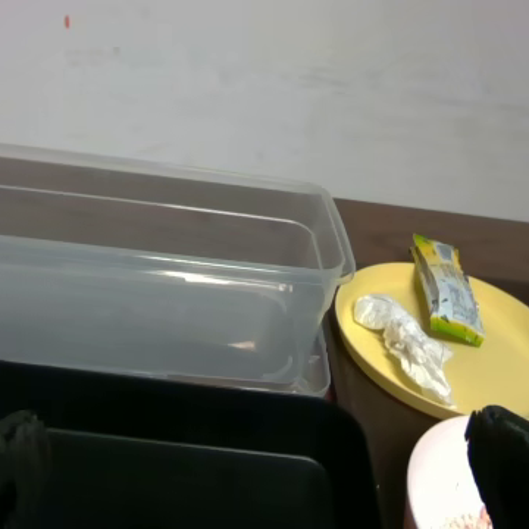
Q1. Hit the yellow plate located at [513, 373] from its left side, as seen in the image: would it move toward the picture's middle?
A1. No.

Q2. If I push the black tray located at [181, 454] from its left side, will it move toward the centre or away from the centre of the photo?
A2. Toward the centre.

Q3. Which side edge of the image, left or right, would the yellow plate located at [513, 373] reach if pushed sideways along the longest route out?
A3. Left.

